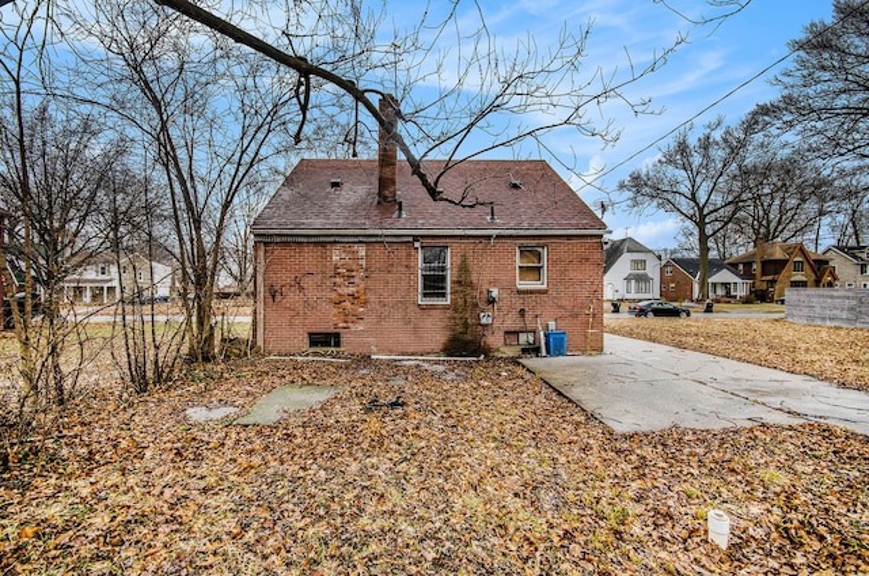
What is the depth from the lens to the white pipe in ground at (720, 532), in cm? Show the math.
Edge pixels: (720, 510), (720, 548)
Physical size parallel to the image plane: about 26.7 cm
Size in the image = 548 - 510 = 38 px
Focal length: about 410 px
Depth = focal length * physical size / size in the image = 410 * 26.7 / 38 = 288.1 cm
